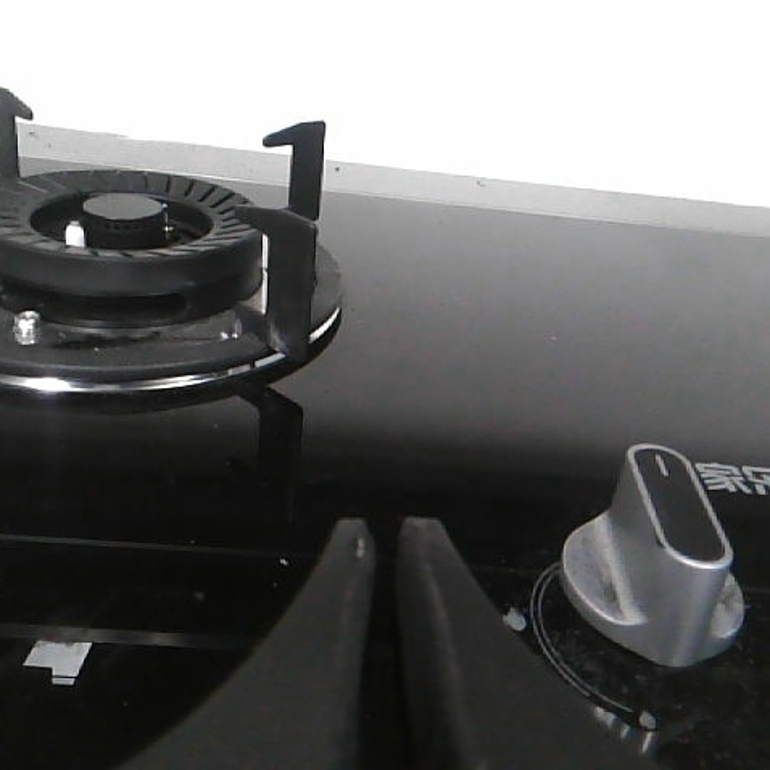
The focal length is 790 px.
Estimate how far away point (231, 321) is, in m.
0.30
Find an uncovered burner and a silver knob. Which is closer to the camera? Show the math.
Uncovered burner: at (116, 255), depth ≈ 27.9 cm
Silver knob: at (654, 558), depth ≈ 17.1 cm
Compare the depths: 17.1 < 27.9
Answer: silver knob
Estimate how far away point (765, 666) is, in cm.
18.9
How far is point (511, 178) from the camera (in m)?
0.58
